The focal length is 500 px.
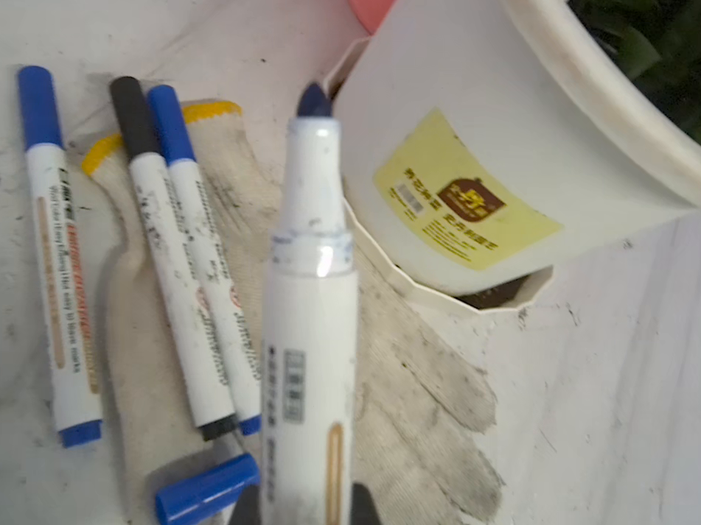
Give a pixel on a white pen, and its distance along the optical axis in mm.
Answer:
[307, 334], 63 mm

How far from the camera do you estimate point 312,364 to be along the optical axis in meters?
0.064

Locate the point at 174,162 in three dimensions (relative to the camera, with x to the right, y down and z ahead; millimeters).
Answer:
(-72, -39, 195)

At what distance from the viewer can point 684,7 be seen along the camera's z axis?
14.9 centimetres

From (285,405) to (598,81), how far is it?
11.3cm

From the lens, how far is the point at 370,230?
0.774 feet

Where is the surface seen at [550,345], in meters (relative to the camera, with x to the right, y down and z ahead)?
(0.112, 0.043, 0.300)

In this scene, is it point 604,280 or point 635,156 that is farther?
point 604,280

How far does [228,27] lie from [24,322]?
0.173 metres

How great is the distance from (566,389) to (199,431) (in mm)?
209

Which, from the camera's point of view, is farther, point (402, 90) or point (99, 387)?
point (402, 90)

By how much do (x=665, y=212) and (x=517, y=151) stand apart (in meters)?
0.050

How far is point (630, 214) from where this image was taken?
0.568ft

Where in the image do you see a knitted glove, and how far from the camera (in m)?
(417, 395), 0.235 m

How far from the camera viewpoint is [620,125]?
0.133 meters

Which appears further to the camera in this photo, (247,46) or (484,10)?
(247,46)

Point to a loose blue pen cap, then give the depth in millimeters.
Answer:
(207, 495), 167 millimeters

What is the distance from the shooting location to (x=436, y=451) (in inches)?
9.05

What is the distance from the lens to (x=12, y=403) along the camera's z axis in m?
0.159

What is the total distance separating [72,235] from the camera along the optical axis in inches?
6.86
